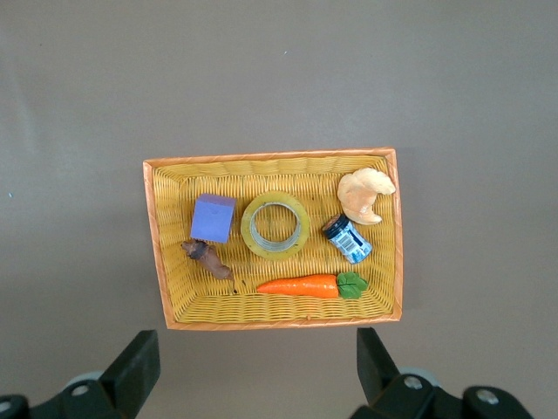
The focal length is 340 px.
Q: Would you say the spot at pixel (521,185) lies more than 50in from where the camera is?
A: No
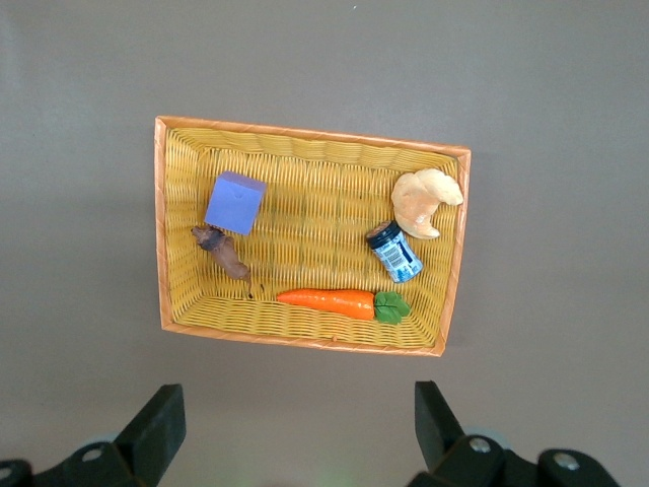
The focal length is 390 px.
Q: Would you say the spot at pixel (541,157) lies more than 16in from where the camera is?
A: Yes
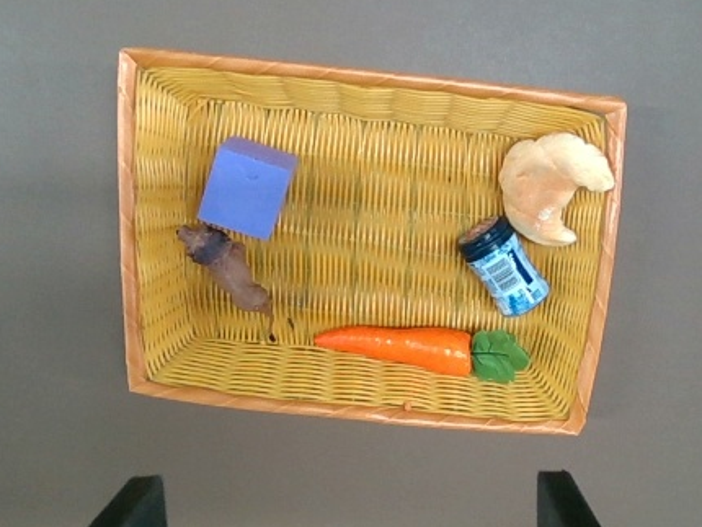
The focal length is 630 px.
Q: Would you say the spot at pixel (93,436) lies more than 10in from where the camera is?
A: Yes
